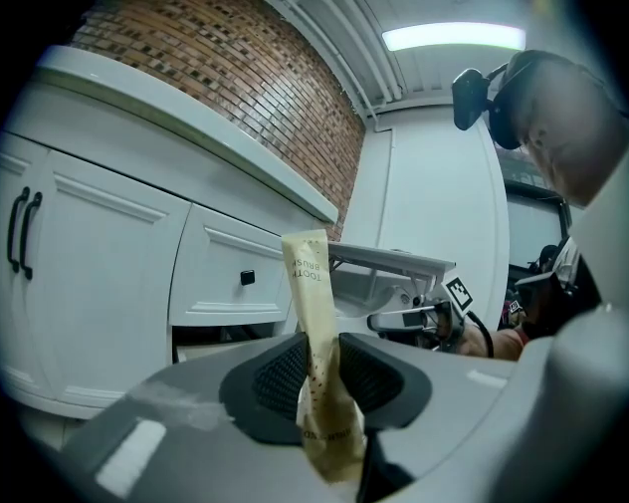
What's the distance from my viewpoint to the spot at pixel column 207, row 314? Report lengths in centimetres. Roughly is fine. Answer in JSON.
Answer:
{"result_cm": 25}
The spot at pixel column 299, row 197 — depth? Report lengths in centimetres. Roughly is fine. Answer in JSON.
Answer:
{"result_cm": 35}
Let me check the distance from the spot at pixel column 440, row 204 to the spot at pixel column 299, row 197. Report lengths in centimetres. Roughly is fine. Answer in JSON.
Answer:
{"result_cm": 124}
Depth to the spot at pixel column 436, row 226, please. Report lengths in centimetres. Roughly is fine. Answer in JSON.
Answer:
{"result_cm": 96}
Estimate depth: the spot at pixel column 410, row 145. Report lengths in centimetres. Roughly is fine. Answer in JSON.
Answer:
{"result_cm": 121}
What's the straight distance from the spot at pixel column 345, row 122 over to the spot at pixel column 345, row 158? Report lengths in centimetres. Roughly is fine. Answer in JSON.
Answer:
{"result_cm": 42}
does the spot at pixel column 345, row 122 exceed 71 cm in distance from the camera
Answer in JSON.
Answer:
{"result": true}
